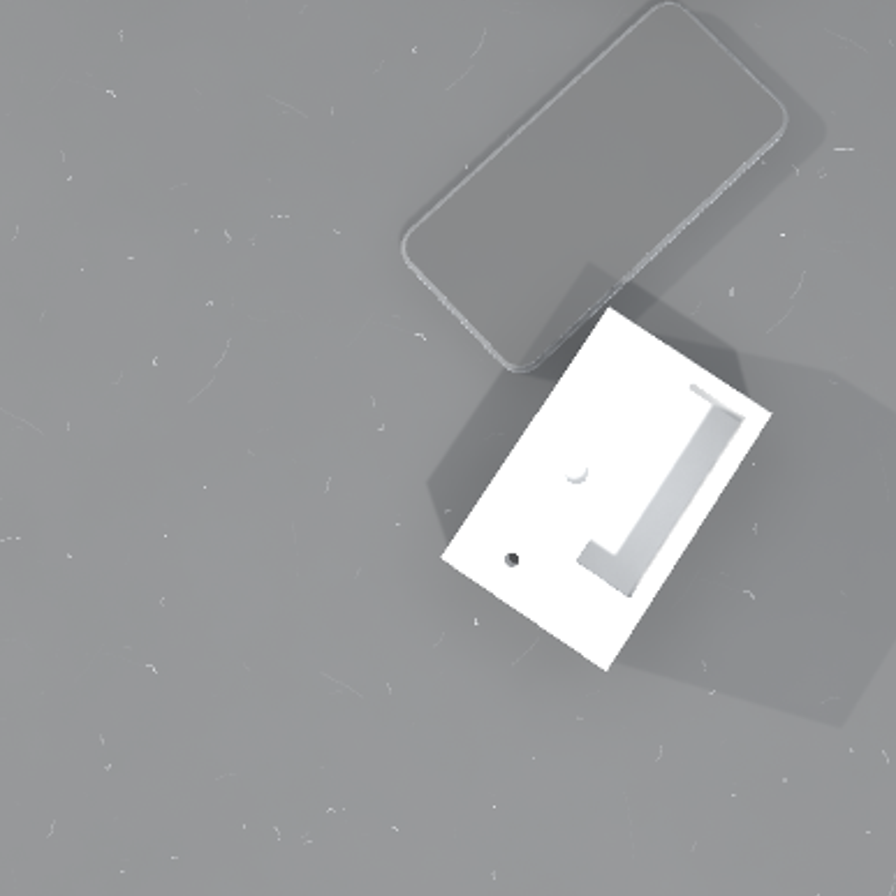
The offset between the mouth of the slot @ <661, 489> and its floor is 2 cm.
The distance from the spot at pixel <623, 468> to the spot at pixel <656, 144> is 14 cm.
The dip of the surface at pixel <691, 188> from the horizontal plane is 0°.
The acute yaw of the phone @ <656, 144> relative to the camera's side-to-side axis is 43°.
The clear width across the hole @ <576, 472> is 1 cm.
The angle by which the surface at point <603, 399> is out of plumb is 90°.
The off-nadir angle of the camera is 6°.
